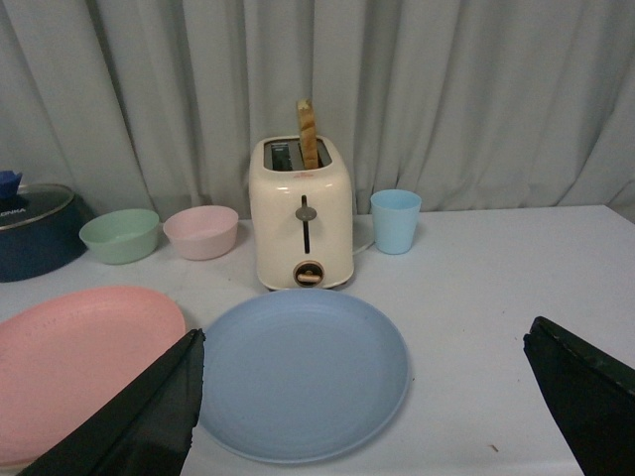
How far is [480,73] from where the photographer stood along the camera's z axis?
59.4 cm

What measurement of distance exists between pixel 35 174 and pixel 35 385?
0.401 m

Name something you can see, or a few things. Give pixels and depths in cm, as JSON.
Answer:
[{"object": "blue plate", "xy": [303, 372], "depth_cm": 41.4}]

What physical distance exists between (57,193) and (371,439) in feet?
1.984

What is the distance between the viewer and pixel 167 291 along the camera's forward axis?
1.813ft

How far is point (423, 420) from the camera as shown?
1.198ft

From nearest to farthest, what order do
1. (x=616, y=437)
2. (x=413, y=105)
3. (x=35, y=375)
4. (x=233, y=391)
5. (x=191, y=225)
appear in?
(x=616, y=437), (x=233, y=391), (x=35, y=375), (x=413, y=105), (x=191, y=225)

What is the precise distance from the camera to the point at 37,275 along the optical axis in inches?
23.25

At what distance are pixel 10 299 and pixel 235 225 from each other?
1.073ft

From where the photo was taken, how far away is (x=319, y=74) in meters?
0.566

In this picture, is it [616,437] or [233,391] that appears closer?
[616,437]

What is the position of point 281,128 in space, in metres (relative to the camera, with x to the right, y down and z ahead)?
(-0.057, -0.179, 0.618)

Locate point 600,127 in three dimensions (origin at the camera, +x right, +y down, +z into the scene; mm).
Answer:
(468, -191, 648)

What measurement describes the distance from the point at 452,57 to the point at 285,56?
244 millimetres

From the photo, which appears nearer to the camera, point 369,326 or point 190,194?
point 369,326

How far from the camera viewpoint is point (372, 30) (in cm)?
55.5

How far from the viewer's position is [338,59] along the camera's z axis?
1.810 feet

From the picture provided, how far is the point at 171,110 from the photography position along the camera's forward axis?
593mm
